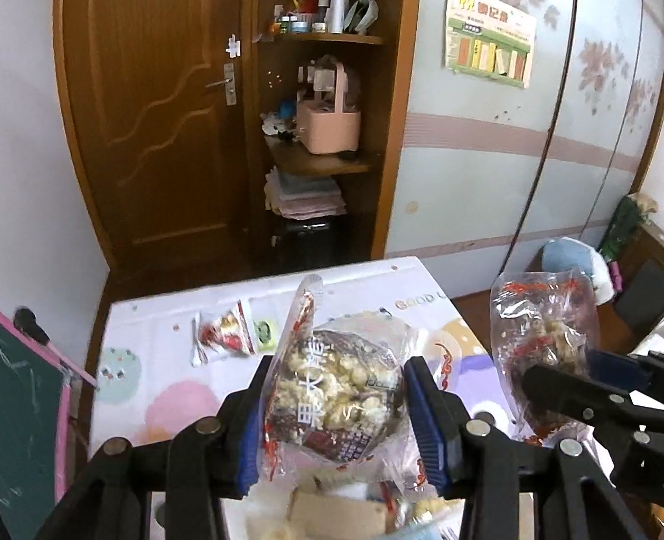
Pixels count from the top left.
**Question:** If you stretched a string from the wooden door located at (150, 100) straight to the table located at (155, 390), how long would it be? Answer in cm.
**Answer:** 125.6

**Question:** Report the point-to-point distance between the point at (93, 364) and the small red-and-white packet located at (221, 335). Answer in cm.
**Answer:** 110.1

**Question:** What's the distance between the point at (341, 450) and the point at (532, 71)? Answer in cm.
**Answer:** 131.6

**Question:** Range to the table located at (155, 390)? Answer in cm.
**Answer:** 42.7

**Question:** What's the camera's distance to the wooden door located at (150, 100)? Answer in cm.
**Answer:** 110.6

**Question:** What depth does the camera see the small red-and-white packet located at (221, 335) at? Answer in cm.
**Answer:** 46.5

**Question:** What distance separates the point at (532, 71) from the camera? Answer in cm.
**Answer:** 85.3

